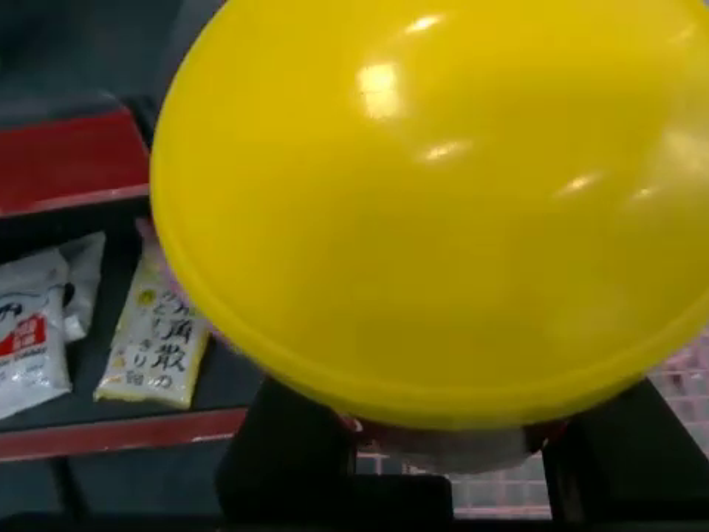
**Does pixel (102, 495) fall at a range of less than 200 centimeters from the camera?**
yes

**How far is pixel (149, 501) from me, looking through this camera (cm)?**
approximately 99.0 centimeters

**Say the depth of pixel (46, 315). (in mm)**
approximately 686 millimeters

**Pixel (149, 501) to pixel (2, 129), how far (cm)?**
approximately 94.0 centimeters

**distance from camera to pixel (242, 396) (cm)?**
approximately 60.5 centimeters

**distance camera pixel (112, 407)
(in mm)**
approximately 638 millimeters

